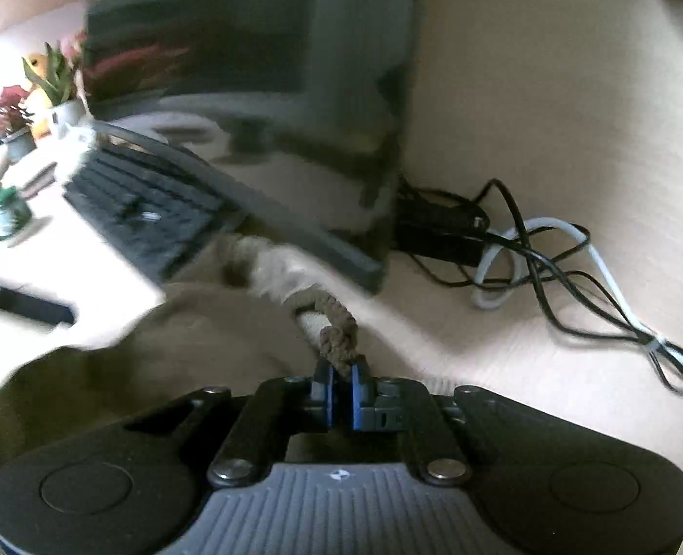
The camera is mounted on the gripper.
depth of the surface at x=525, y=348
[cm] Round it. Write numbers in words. twenty-three centimetres
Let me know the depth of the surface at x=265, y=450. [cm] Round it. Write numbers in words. six centimetres
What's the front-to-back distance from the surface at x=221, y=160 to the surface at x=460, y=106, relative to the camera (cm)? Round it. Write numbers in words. six centimetres
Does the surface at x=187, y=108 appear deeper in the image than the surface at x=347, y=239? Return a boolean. true
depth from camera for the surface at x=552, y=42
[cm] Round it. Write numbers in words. twenty centimetres
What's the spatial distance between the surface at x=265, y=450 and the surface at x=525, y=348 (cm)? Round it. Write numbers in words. twenty-two centimetres
